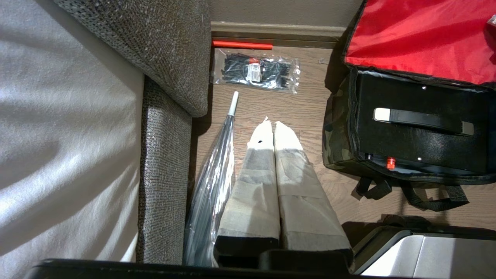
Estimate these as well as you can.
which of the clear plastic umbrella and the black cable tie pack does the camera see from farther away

The black cable tie pack.

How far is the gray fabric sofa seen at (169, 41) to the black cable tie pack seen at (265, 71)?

Approx. 0.432 m.

